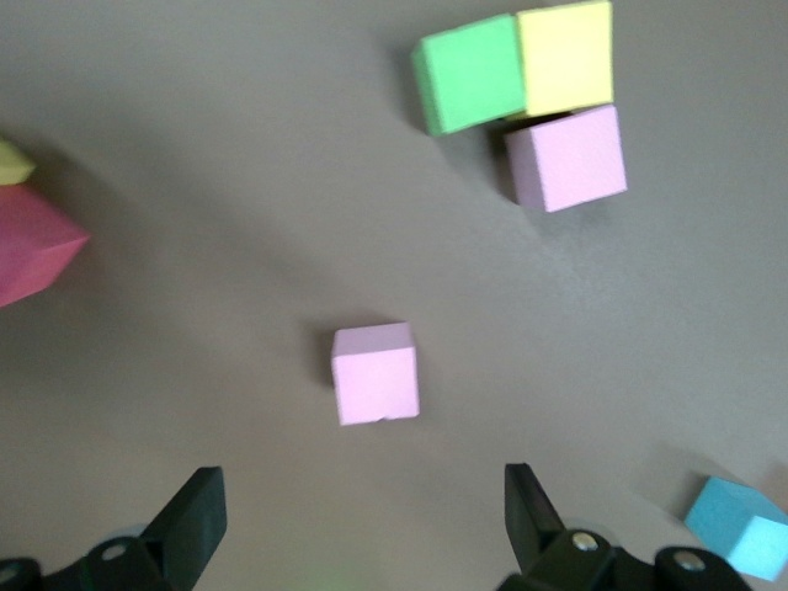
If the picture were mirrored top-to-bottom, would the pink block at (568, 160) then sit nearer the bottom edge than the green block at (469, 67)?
No.
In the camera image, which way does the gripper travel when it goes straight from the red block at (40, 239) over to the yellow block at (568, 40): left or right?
Right.
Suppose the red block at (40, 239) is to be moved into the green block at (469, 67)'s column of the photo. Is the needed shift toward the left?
No.
